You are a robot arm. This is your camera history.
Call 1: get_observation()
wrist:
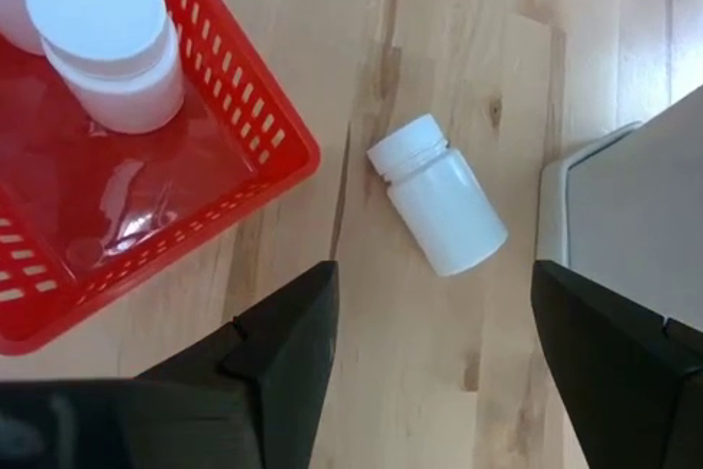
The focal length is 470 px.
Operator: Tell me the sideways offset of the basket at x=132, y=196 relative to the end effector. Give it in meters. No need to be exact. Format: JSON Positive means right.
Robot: {"right_m": -0.12}
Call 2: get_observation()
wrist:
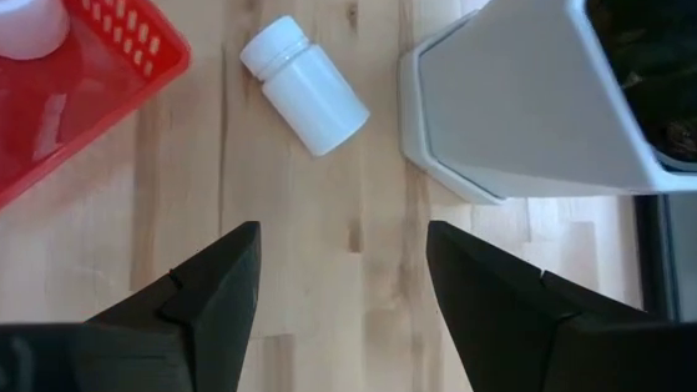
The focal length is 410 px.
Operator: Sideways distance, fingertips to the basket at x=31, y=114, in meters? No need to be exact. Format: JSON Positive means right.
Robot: {"right_m": -0.15}
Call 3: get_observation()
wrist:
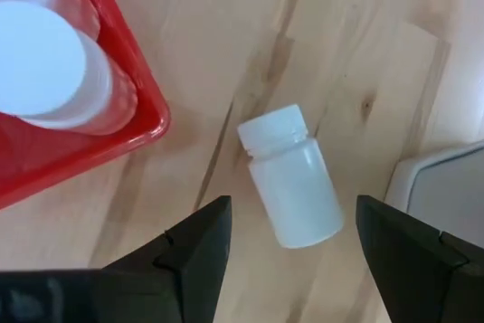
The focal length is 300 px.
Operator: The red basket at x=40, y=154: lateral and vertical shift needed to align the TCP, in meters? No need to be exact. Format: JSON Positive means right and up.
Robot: {"right_m": -0.13, "up_m": 0.01}
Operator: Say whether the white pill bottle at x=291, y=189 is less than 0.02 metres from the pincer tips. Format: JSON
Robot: {"answer": false}
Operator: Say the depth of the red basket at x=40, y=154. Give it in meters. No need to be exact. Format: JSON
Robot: {"answer_m": 0.15}
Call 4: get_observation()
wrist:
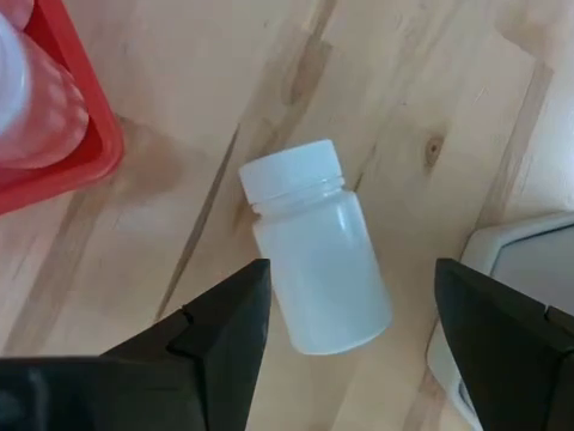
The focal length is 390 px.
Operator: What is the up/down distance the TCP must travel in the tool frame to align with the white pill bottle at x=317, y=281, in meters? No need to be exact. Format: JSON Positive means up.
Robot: {"up_m": -0.01}
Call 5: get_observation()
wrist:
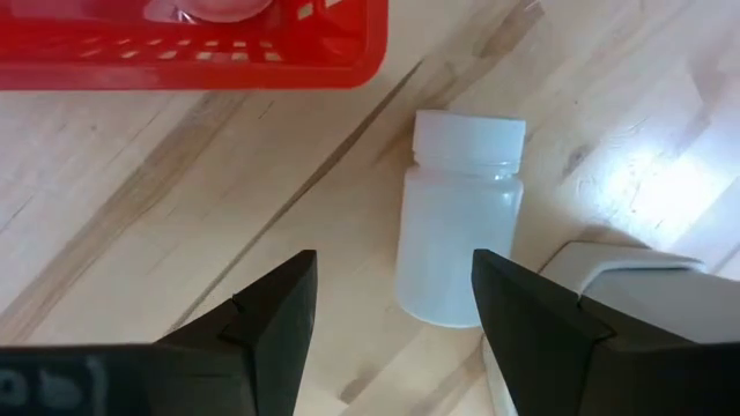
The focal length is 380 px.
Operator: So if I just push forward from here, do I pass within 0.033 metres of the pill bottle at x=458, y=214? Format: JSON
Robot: {"answer": true}
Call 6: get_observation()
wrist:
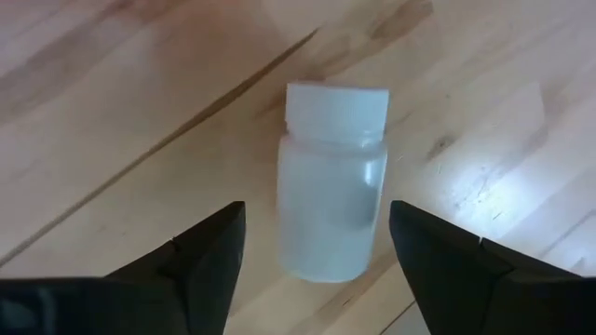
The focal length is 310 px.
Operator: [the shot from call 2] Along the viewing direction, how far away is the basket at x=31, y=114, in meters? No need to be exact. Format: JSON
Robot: {"answer_m": 0.19}
